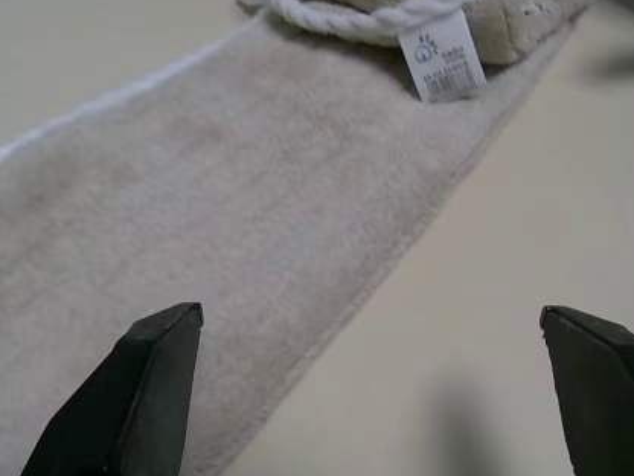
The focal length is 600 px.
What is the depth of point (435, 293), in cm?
19.2
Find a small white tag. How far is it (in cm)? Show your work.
Location: (439, 46)
Endpoints: (429, 22), (458, 97)
Size in the image = √((458 − 429)² + (97 − 22)²) = 80 px
Real size ≈ 3.3 cm
Depth = focal length × real size ÷ size in the image = 600 × 3.3 ÷ 80 = 24.8 cm
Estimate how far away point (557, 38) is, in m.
0.297
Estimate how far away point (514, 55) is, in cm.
25.5
